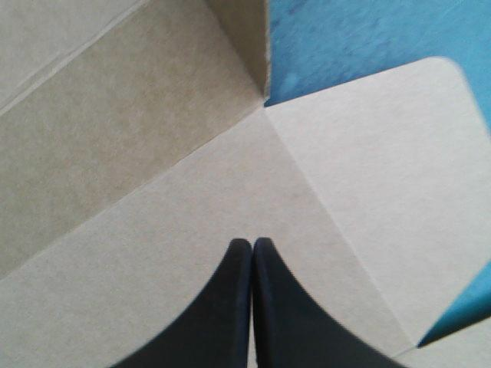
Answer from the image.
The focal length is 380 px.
(1) Give the horizontal offset in the image from the fingertips to the box @ (154, 192). In inches, please.
Solution: 2.1 inches to the left
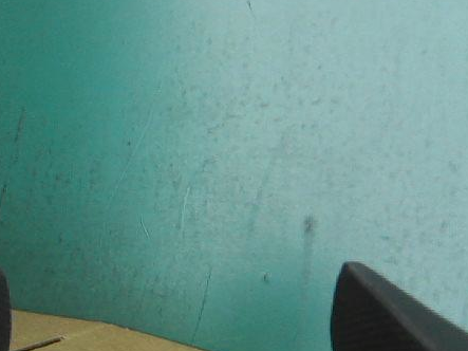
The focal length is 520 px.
(2) Give the horizontal offset in the image from the fingertips to the scuffed teal-green cover @ (247, 92). In inches, please.
Solution: 2.0 inches to the right
